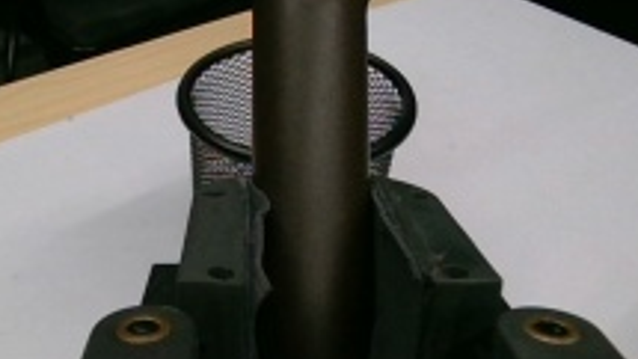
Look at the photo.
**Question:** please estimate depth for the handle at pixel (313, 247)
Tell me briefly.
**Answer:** Depth: 9 centimetres.

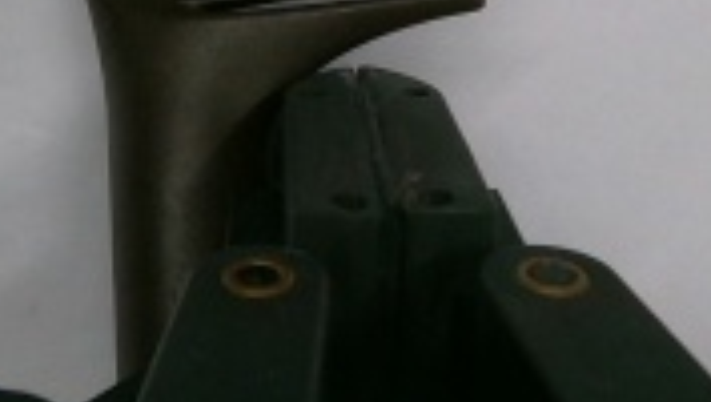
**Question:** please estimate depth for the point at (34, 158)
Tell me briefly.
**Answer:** Depth: 11 centimetres.

